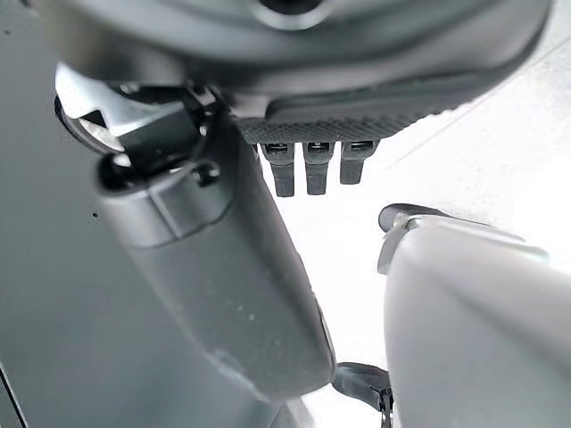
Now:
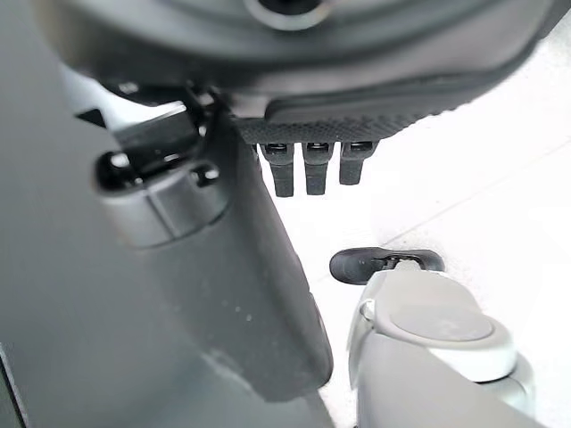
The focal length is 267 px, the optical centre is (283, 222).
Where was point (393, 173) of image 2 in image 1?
hidden
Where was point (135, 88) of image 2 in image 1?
on the gripper
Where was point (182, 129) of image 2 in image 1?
on the gripper
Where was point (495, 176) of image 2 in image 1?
[399, 154]
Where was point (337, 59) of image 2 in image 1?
on the gripper
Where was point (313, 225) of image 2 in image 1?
hidden
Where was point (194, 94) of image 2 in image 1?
on the gripper
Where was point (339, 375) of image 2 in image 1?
hidden
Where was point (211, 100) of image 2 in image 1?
on the gripper
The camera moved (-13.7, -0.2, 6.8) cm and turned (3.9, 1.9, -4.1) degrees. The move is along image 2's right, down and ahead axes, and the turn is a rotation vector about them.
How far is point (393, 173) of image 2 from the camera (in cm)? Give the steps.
Match in image 1: hidden, so can't triangulate
Estimated depth ≈ 46.1 cm
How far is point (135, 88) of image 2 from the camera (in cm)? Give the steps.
Match in image 1: it moves with the camera, so can't triangulate
Estimated depth ≈ 5.0 cm
